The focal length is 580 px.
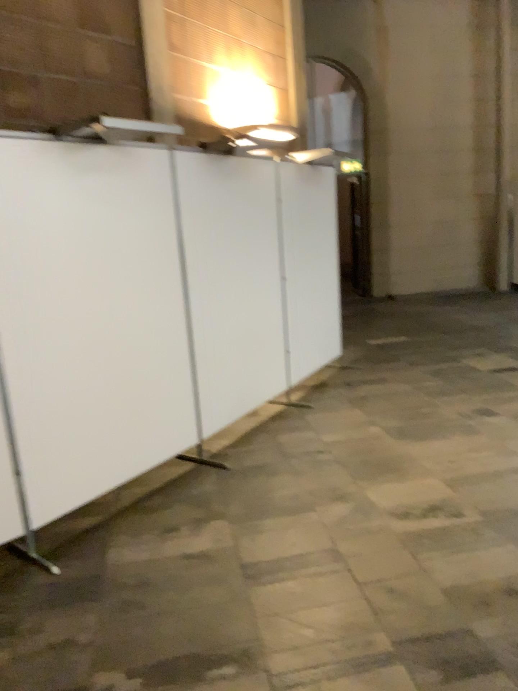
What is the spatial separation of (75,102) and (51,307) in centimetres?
120

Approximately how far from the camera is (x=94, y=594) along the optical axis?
2.46m

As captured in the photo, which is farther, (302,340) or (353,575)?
(302,340)

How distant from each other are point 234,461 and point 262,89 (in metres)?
3.13

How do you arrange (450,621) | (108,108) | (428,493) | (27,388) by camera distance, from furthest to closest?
(108,108) → (428,493) → (27,388) → (450,621)

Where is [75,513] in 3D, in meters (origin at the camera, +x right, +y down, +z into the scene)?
(-0.97, 0.89, 3.04)

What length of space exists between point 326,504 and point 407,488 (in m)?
0.47

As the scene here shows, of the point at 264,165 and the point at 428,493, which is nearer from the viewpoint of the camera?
the point at 428,493

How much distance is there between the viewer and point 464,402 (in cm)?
441

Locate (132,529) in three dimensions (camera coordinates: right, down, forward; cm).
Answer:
(-66, 96, 298)

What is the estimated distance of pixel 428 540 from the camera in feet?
8.77

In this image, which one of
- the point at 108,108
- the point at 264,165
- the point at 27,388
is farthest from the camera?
the point at 264,165

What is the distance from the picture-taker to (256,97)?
476 cm

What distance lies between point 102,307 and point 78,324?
6.8 inches

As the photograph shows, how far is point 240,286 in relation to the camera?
406cm

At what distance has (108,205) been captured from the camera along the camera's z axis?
3.01m

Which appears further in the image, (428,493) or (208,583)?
(428,493)

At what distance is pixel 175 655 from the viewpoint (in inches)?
81.4

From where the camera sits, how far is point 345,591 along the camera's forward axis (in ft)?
7.73

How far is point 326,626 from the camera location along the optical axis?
7.11 ft

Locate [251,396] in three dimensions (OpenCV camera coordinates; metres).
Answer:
(-0.07, 0.40, 4.31)

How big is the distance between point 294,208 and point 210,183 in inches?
46.6

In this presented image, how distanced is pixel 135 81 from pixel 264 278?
160cm
